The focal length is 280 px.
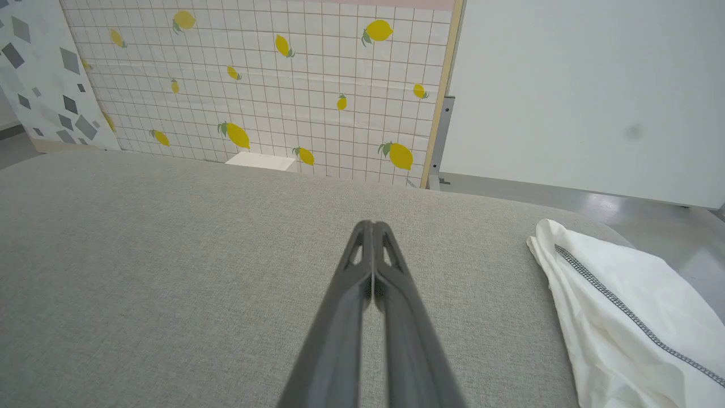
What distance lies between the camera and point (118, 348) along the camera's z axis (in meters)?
0.216

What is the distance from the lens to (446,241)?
13.51 inches

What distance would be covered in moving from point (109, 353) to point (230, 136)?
3.101 ft

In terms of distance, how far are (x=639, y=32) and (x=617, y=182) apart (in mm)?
512

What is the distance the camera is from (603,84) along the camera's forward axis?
0.870 m

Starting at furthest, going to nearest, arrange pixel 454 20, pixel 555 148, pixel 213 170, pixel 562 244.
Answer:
pixel 555 148 > pixel 454 20 > pixel 213 170 > pixel 562 244

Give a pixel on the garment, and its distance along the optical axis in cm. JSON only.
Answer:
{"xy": [628, 323], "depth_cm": 22.3}

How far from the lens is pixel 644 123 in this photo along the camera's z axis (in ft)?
2.968

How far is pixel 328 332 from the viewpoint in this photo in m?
0.063

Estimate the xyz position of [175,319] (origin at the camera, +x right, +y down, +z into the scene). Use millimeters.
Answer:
(-161, 100, 238)

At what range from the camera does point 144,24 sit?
0.858m

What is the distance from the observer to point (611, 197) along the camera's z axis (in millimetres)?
1102

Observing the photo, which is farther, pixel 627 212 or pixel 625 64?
pixel 627 212

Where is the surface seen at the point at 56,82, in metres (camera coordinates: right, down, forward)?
(-1.212, -0.482, 1.037)

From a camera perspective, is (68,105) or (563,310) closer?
(563,310)

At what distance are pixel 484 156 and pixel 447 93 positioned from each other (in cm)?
28.4

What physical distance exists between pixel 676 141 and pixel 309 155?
1.270 m

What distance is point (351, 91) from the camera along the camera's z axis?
0.861 m
